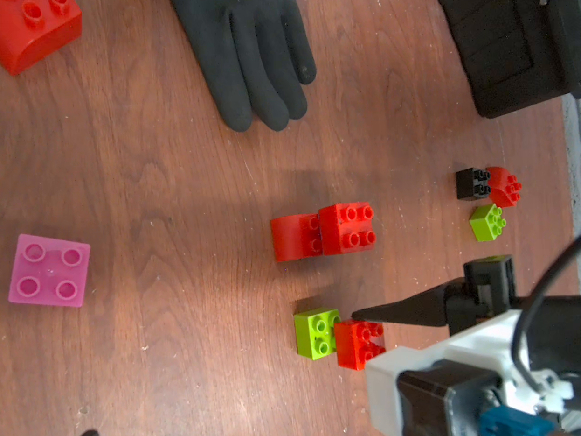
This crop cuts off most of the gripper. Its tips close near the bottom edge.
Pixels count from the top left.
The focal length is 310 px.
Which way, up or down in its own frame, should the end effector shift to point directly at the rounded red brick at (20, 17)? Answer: up
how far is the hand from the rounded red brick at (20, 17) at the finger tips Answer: 8.4 in
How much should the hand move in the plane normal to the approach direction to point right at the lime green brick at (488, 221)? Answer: right by 11.1 in, then down by 2.0 in
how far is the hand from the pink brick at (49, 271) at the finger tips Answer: 5.3 in
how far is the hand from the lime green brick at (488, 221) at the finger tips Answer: 16.4 in
